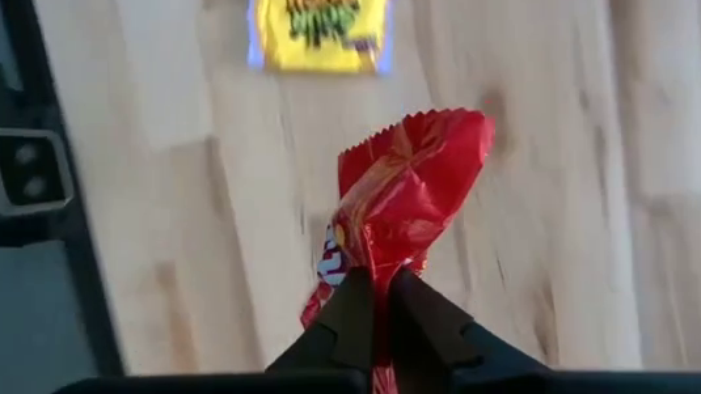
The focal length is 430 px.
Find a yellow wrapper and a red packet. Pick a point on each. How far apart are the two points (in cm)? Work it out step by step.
Yellow wrapper: pixel (319, 17), depth ≈ 22.4 cm
Red packet: pixel (409, 172), depth ≈ 9.7 cm
Offset in the image plane ≈ 9.9 cm
Depth offset = 22.4 - 9.7 = 12.7 cm
Distance = √(offset in the image plane² + depth offset²) = √(9.9² + 12.7²) = 16.1 cm
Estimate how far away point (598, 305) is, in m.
0.240
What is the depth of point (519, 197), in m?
0.236
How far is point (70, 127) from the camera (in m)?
0.257
